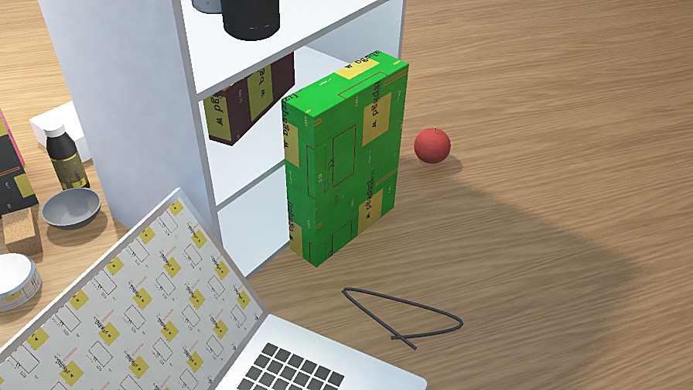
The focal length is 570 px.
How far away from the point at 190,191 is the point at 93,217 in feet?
0.93

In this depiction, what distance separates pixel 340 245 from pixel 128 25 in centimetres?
44.3

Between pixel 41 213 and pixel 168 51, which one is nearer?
pixel 168 51

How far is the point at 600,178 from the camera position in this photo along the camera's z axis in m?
1.03

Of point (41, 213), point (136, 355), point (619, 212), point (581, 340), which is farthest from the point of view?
point (619, 212)

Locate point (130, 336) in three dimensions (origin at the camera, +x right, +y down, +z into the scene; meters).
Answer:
(-0.234, 0.153, 0.611)

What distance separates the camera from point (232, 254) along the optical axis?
0.86 m

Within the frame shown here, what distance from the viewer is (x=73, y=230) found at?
0.90m

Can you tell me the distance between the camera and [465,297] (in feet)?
2.68

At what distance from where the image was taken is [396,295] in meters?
0.82

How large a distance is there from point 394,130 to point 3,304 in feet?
1.94

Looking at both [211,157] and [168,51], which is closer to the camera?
[168,51]

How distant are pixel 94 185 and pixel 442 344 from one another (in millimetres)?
648

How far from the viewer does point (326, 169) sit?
2.452ft

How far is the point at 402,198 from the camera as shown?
0.98m

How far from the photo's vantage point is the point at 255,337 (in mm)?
743

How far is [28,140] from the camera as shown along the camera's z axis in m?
1.08

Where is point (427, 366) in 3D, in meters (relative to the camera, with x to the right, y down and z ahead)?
(0.104, 0.221, 0.731)

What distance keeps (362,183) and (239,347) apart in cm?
29.0

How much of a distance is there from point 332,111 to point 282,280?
27.6 cm

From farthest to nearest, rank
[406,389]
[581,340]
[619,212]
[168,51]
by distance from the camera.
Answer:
[619,212]
[581,340]
[406,389]
[168,51]

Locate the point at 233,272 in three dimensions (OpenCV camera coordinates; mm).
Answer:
(-146, 101, 735)
